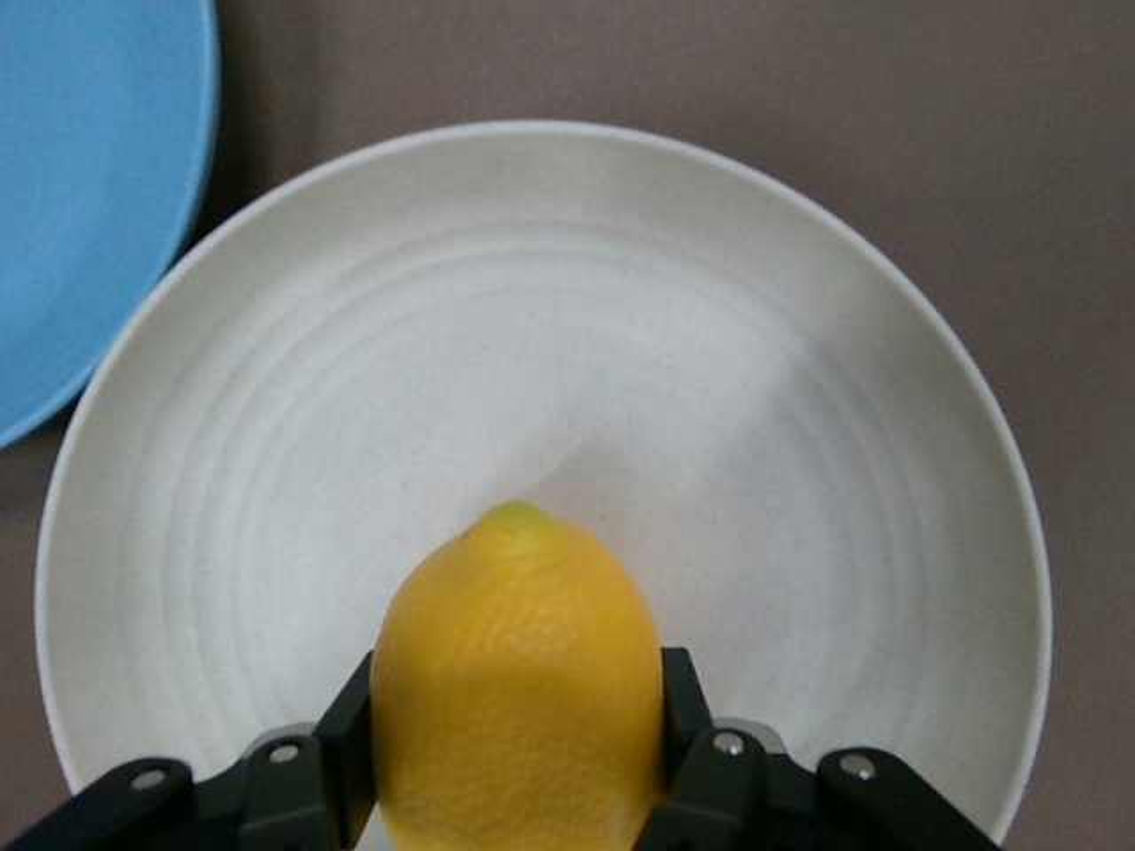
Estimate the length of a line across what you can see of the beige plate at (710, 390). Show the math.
Physical span ≈ 19.8 cm
Edge pixels: (64, 441), (1033, 497)
Span in the image = sqrt((1033 - 64)^2 + (497 - 441)^2) = 971 px
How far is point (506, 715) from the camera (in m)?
0.129
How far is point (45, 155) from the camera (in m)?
0.164
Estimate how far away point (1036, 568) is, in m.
0.141
